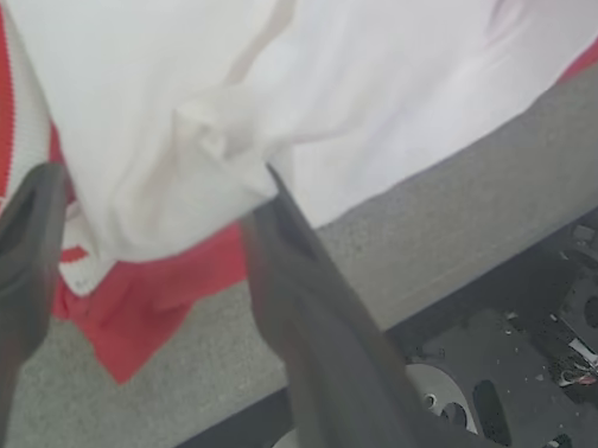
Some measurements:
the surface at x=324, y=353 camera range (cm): 7.7
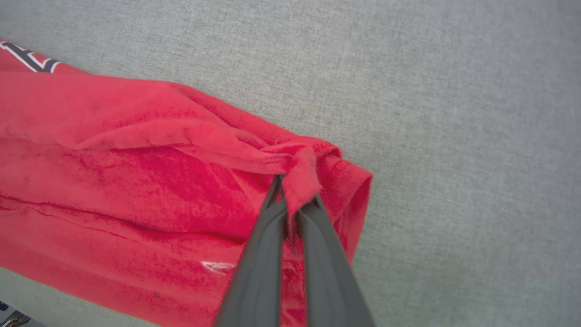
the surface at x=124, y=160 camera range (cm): 14.8
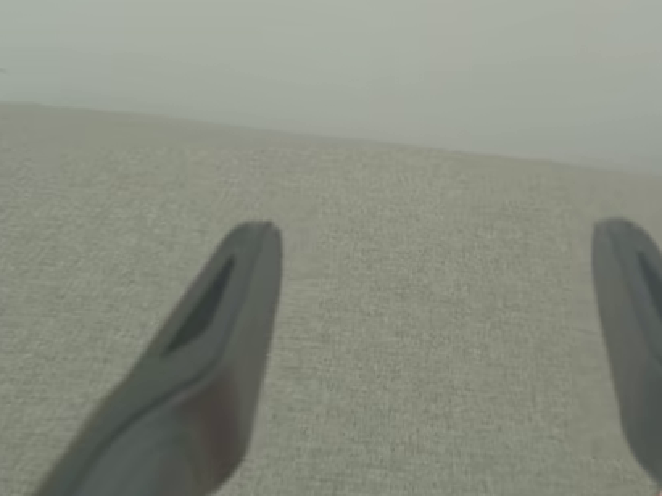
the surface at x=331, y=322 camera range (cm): 32.6
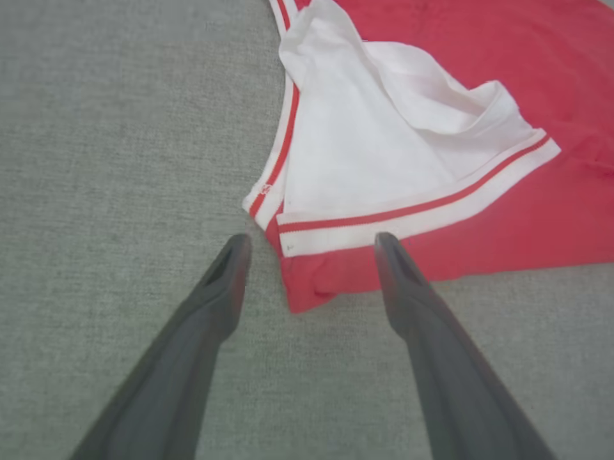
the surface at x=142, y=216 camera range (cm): 14.0
